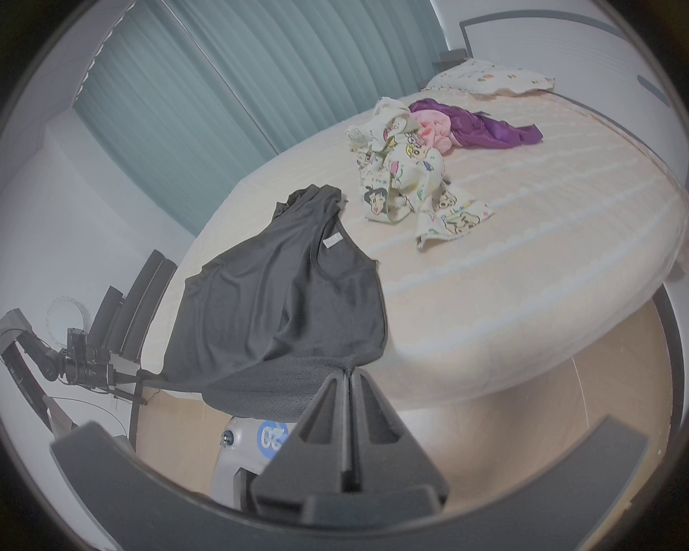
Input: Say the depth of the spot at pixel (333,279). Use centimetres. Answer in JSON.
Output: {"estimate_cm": 25.5}
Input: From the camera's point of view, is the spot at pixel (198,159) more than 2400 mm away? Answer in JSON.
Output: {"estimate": false}
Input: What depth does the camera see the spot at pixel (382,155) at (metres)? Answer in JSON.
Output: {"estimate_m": 0.324}
